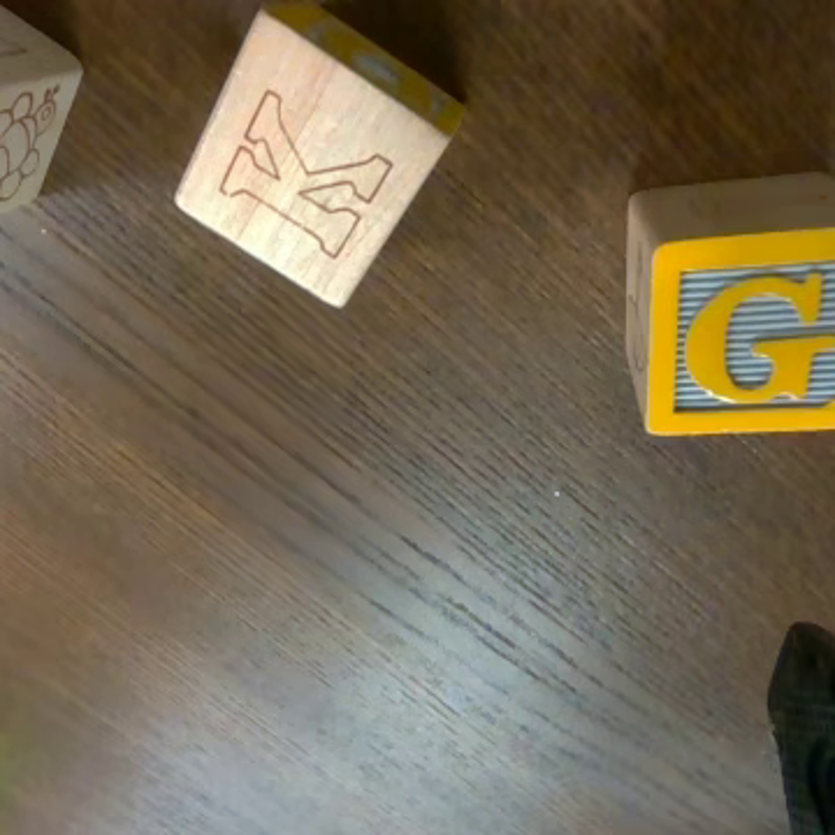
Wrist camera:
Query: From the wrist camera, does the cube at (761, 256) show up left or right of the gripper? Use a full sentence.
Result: Horizontally, the cube at (761, 256) is offset from the gripper to the right.
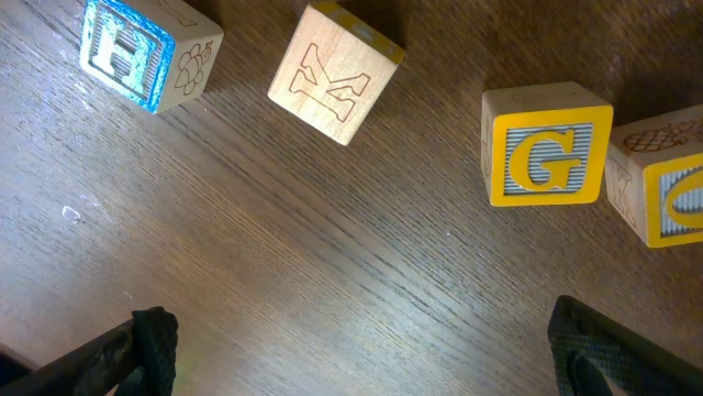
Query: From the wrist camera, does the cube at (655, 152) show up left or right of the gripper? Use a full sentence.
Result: Horizontally, the cube at (655, 152) is offset from the gripper to the right.
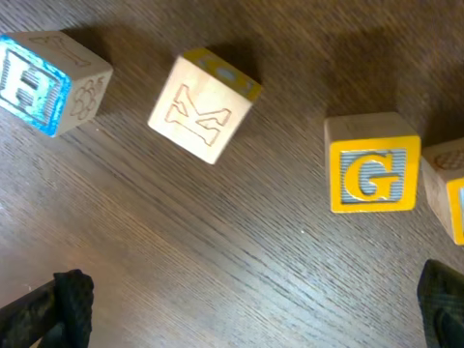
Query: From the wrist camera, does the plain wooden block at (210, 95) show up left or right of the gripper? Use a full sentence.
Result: Horizontally, the plain wooden block at (210, 95) is offset from the gripper to the left.
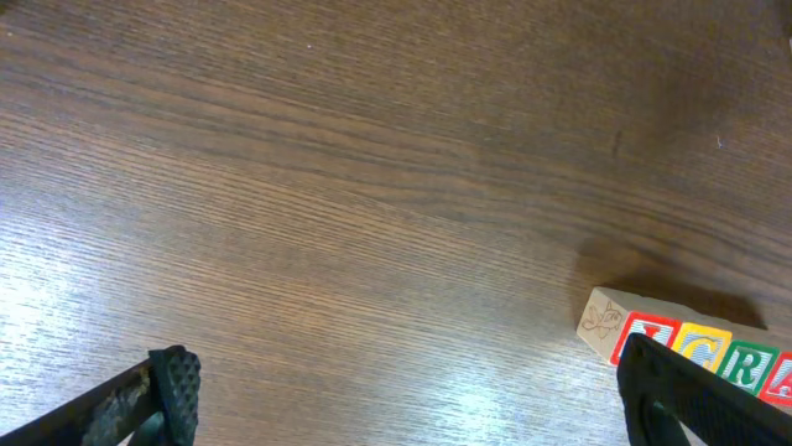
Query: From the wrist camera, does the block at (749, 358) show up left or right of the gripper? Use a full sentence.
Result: Horizontally, the block at (749, 358) is offset from the gripper to the right.
